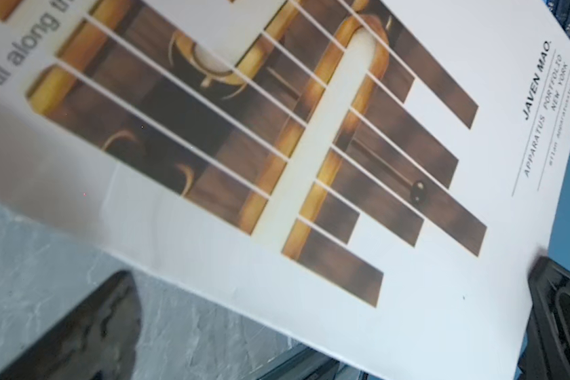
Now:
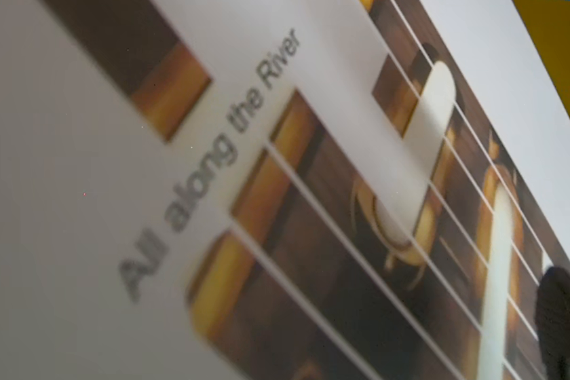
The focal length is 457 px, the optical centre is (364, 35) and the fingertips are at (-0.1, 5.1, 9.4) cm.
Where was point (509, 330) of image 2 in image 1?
[344, 128]
